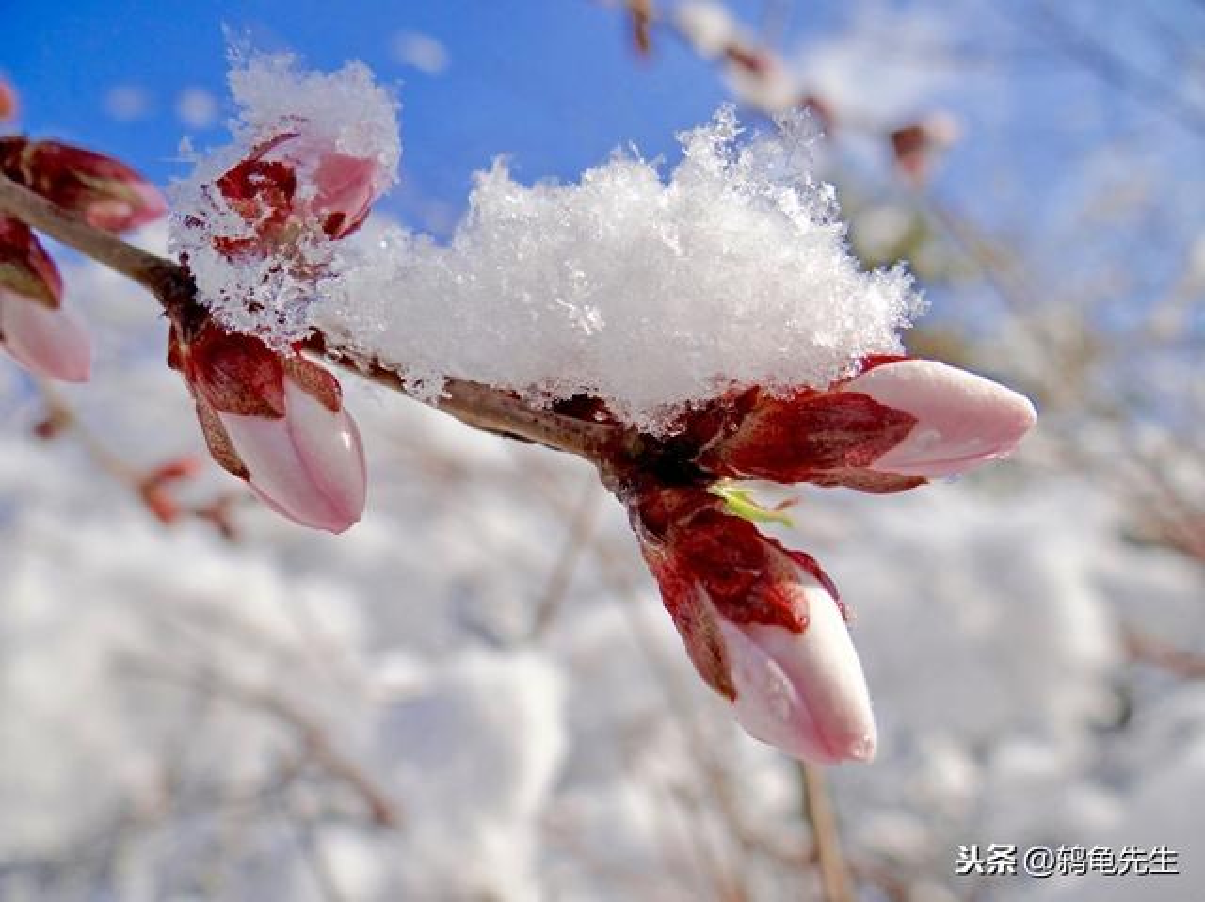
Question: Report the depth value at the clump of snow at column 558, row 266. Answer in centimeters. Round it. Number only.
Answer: 9

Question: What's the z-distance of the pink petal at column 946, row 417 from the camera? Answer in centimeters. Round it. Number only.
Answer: 8

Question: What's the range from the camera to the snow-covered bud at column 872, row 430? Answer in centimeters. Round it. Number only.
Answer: 9

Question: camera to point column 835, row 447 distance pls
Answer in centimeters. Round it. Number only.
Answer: 9

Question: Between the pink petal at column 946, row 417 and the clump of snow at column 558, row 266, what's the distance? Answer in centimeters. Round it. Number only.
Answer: 2

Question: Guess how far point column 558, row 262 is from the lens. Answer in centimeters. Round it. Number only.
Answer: 9

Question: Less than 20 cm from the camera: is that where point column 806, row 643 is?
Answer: yes

